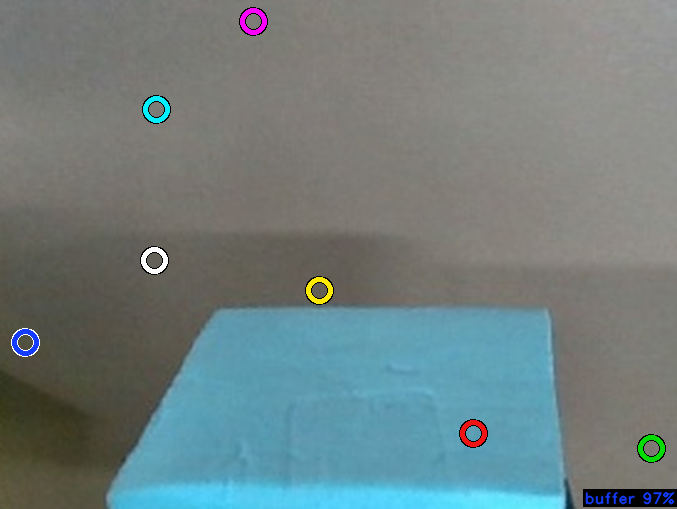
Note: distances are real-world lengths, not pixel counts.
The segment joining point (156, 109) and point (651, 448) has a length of 151 mm.
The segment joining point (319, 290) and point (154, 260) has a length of 43 mm.
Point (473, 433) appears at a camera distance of 132 mm.
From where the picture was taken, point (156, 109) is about 236 mm away.
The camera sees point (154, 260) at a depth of 249 mm.
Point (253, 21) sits 225 mm from the camera.
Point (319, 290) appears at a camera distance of 245 mm.
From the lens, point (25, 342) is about 263 mm away.
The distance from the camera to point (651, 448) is 245 mm.
